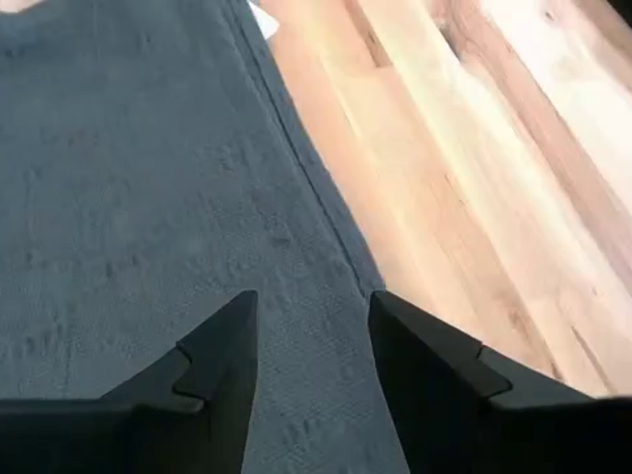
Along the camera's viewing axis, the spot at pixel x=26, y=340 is 16.8 centimetres out.
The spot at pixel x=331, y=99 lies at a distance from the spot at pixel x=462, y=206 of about 9.6 centimetres.
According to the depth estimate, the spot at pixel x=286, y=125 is 23.4 centimetres from the camera.
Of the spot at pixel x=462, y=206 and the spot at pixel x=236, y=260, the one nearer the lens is the spot at pixel x=236, y=260.
